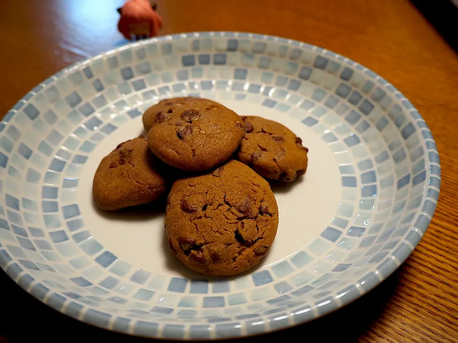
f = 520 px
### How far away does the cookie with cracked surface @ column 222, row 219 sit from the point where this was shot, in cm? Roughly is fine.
Roughly 25 centimetres

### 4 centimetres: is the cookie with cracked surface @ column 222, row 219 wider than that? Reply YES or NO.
YES

